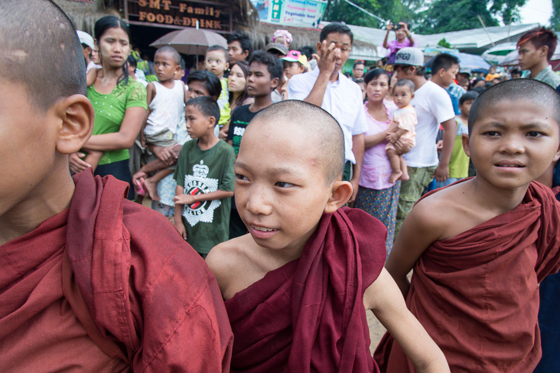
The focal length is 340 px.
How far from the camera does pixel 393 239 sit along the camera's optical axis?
381 cm

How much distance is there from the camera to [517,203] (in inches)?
65.7

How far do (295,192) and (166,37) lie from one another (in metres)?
8.24

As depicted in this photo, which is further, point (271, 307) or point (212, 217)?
point (212, 217)

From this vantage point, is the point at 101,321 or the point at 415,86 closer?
the point at 101,321

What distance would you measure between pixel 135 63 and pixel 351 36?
142 inches

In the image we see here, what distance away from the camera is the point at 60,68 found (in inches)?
31.8

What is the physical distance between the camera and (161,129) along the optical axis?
3518 mm

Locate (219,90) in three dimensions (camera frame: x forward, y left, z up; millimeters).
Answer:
(3766, 670, 1066)

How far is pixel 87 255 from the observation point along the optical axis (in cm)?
79

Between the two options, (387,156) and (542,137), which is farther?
(387,156)

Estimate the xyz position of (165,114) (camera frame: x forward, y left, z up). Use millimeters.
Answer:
(3623, 1228, 765)

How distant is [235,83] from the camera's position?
3.97 m

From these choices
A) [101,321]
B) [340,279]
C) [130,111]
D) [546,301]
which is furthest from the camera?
[130,111]

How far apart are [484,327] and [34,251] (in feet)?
5.87

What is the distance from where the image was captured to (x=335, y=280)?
1.13m

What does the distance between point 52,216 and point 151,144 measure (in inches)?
112

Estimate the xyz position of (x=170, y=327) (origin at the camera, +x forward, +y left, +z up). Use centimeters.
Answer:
(80, 26, -33)

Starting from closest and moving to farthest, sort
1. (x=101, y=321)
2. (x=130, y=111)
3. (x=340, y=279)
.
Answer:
(x=101, y=321)
(x=340, y=279)
(x=130, y=111)

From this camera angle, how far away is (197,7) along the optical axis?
10.2 meters

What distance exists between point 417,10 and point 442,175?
43.1m

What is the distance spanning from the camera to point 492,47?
24719 mm

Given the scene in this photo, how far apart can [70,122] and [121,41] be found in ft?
7.50
